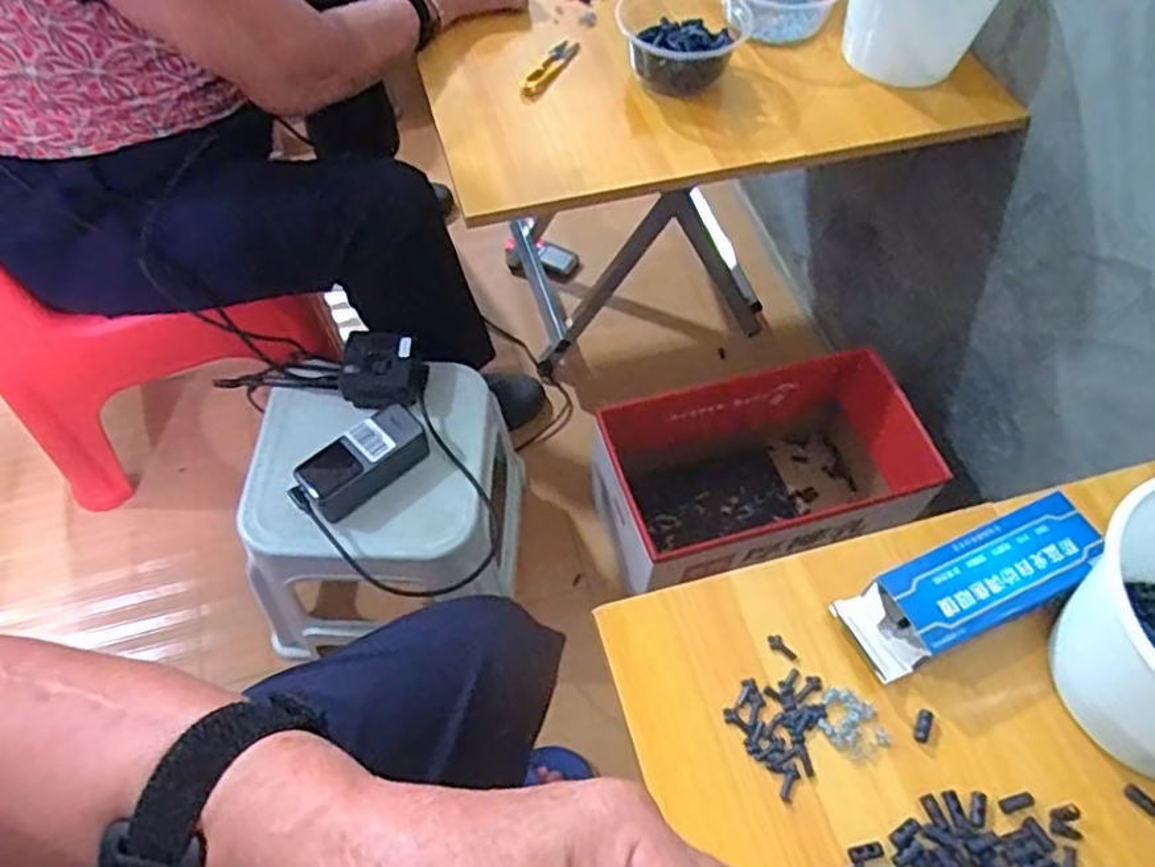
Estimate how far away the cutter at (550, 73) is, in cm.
82.1
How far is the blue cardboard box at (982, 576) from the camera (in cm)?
49.5
